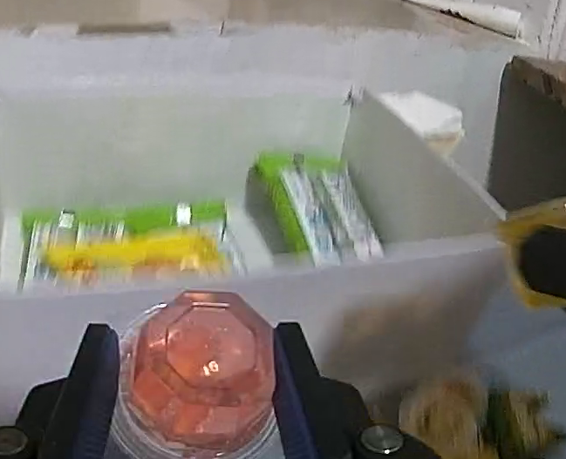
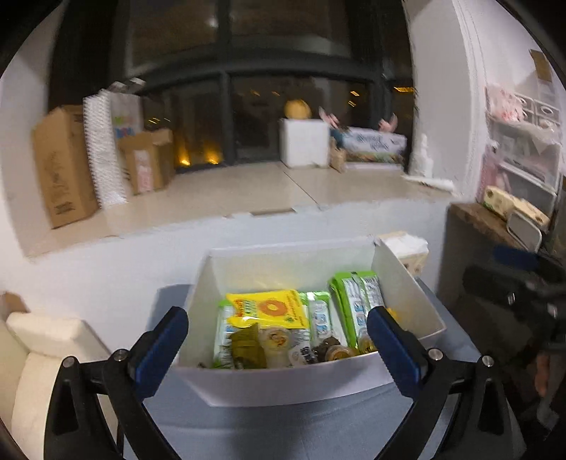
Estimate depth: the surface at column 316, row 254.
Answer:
35.0 centimeters.
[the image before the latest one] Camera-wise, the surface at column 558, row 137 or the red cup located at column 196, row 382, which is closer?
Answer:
The red cup located at column 196, row 382.
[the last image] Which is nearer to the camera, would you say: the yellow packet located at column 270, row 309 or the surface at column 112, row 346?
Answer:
I'd say the yellow packet located at column 270, row 309.
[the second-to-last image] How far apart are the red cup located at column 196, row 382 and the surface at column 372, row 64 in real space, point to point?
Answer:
I get 56.1 centimeters.
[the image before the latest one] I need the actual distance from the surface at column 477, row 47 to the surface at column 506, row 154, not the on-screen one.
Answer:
That's roughly 24.7 centimeters.
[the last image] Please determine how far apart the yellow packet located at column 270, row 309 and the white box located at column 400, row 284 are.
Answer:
Around 20.4 centimeters.
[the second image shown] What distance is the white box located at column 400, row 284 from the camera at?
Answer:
I'd estimate 27.8 centimeters.
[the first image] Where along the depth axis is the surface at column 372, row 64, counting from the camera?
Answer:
Somewhere near 60.1 centimeters.
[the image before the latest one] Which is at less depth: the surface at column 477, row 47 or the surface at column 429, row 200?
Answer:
Pretty sure it's the surface at column 429, row 200.
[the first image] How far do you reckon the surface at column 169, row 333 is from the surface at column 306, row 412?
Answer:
Estimated: 3.3 centimeters.
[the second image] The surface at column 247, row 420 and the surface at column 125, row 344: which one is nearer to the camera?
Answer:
It's the surface at column 247, row 420.
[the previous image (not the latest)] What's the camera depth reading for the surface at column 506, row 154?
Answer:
Approximately 86.0 centimeters.
